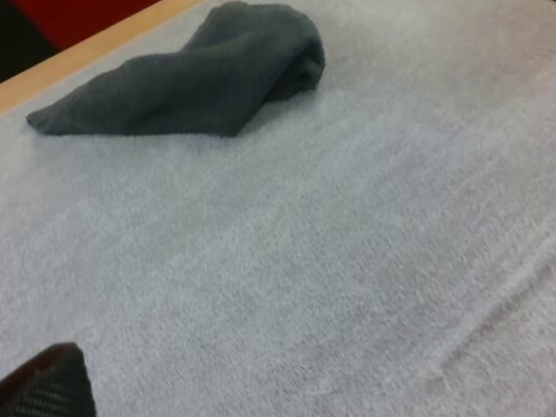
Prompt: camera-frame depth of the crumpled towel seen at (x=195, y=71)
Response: 0.554 m

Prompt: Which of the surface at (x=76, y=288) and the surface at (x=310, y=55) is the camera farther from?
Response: the surface at (x=310, y=55)

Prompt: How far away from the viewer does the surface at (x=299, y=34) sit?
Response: 0.575 m

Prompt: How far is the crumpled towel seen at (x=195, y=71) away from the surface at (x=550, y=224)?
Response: 0.313 m

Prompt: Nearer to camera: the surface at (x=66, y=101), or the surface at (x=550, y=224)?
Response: the surface at (x=550, y=224)

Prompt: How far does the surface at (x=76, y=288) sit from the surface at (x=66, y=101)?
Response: 0.181 m

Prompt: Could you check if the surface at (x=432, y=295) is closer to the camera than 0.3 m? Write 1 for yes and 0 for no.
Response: 0

